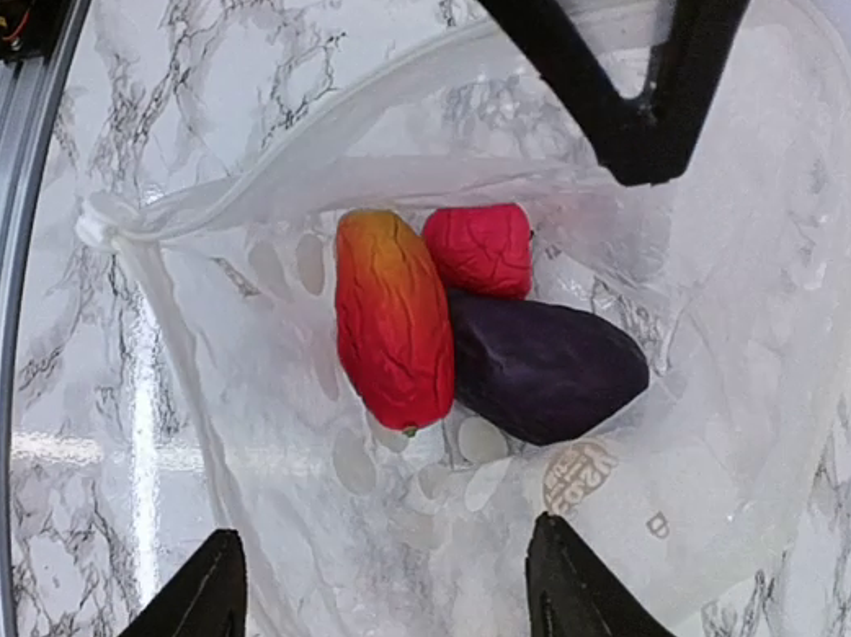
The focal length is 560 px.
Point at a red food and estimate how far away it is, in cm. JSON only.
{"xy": [481, 242], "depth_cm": 28.7}
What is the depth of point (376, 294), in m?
0.250
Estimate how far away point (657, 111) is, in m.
0.094
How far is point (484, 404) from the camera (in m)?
0.262
